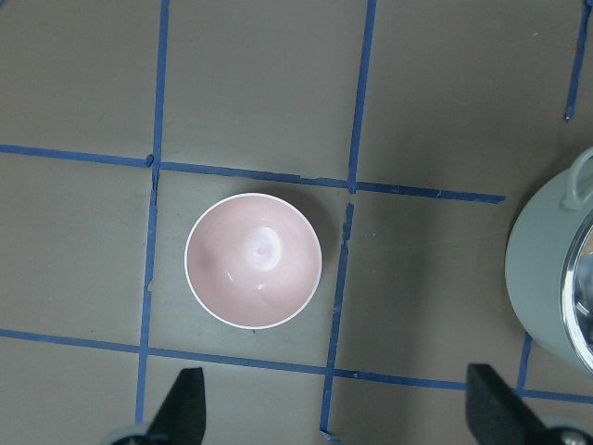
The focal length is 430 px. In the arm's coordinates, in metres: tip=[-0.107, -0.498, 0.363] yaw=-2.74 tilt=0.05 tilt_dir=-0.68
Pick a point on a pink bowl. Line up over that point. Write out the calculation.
Pink bowl: pixel (252, 259)
Where the gripper would land: (320, 259)
Error right in the picture ≈ -0.082 m
Error up in the picture ≈ -0.006 m
Picture right, in the arm's axes = (cos(yaw), sin(yaw)) = (cos(-2.74), sin(-2.74)) = (-0.920, -0.391)
Picture up, in the arm's axes = (-sin(yaw), cos(yaw)) = (0.391, -0.920)
Move = error right × picture right + error up × picture up = -0.082 × (-0.920, -0.391) + (-0.006) × (0.391, -0.920) = (0.073, 0.038) m
Goal = tip + move = (-0.107, -0.498) + (0.073, 0.038) = (-0.034, -0.460) m
Length of the move = √(0.073² + 0.038²) = 0.082 m
Already lined up (within 0.02 m)? 0.082 ≥ 0.02, so no
